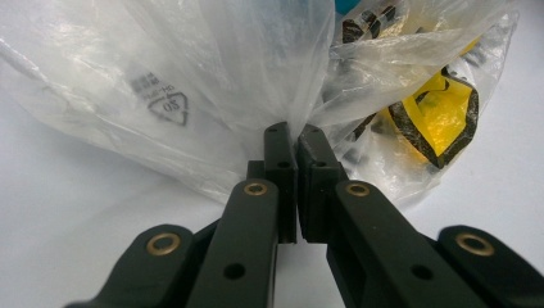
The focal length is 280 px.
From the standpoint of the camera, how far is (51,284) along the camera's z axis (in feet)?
0.266

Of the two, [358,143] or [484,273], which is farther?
[358,143]

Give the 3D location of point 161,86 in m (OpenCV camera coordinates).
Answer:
(-0.043, -0.026, 0.109)

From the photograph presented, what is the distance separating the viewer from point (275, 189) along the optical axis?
7.5 cm

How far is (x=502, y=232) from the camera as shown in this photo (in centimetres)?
11.7

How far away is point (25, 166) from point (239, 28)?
3.63 inches

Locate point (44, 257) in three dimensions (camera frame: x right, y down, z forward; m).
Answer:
(-0.069, 0.031, 0.083)

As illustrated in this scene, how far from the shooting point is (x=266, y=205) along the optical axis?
2.69 inches

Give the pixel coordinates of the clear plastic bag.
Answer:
(193, 96)

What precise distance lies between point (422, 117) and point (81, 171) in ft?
0.436

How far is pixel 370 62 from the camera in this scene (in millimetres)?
119

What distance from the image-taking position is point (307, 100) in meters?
0.107

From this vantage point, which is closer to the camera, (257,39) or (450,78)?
(257,39)

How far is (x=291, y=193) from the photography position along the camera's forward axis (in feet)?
0.269

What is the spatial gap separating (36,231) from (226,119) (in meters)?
0.070

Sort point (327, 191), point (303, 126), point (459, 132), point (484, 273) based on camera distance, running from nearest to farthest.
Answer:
1. point (484, 273)
2. point (327, 191)
3. point (303, 126)
4. point (459, 132)

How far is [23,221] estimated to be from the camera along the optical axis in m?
0.085

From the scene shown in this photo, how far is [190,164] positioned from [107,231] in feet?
0.110
